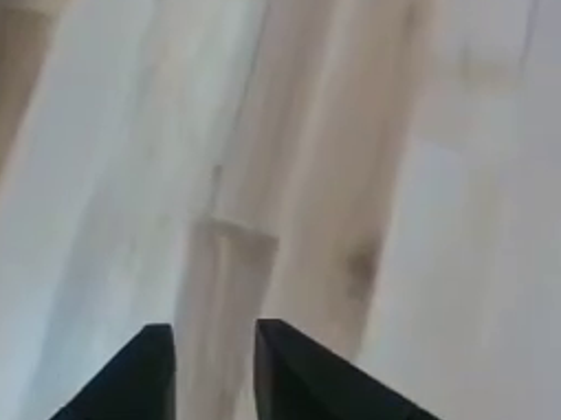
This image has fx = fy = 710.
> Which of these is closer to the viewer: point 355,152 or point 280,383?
point 280,383
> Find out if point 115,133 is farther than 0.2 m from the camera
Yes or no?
yes
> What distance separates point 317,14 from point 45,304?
0.191 m
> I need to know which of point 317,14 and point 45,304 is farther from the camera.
point 317,14
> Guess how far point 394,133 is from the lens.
0.341 m
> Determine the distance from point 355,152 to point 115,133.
0.111 m
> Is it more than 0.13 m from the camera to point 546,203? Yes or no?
yes
